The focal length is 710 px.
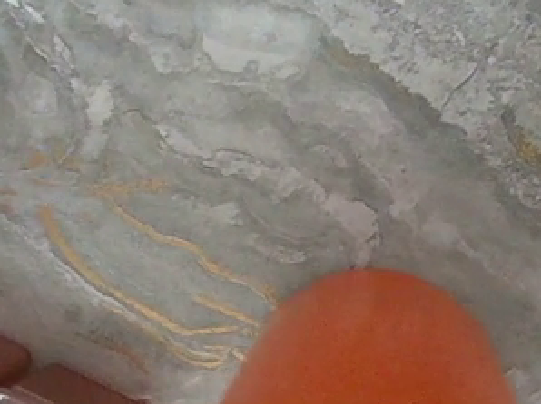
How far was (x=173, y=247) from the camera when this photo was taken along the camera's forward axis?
0.532 feet

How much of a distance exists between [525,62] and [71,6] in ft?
0.321

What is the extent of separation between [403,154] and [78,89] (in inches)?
2.85

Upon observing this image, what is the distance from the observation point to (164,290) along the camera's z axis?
6.44 inches

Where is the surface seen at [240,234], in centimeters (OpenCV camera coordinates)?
(-0.6, 0.7, 15.9)

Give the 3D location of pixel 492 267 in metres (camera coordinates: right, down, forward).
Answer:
(0.048, 0.014, 0.149)

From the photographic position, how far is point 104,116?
0.534ft

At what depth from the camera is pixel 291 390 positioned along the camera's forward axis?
0.285 feet

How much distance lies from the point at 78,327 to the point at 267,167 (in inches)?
2.26

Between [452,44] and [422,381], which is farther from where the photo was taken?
[452,44]

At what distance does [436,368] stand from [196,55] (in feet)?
0.298

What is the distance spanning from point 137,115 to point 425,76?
6.3cm

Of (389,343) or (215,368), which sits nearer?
(389,343)

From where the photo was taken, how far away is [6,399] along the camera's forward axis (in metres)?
0.148

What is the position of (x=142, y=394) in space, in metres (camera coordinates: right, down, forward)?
(-0.029, 0.044, 0.167)

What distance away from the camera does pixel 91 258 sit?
0.545ft

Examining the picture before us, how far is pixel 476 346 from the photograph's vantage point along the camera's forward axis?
0.413ft

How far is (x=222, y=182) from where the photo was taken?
0.159 meters

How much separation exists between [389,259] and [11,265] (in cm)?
8.6

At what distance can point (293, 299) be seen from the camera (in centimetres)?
15.2

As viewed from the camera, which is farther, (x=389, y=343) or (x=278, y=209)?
(x=278, y=209)
